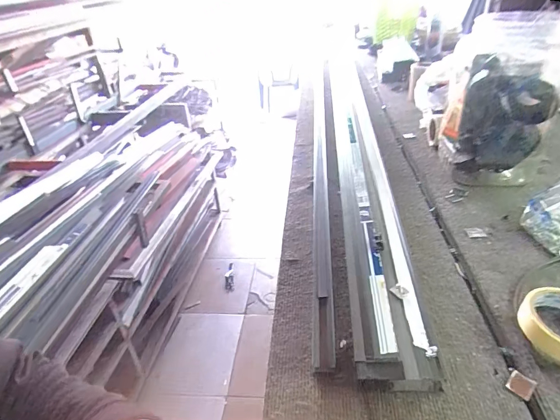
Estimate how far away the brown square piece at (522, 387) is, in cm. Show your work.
Edges: (508, 378), (533, 393)
Real size ≈ 3.0 cm
Apparent size = √((533 - 508)² + (393 - 378)²) = 29 px
Focal length ≈ 370 px
Distance from the camera = focal length × real size / apparent size = 370 × 3.0 / 29 = 38.3 cm
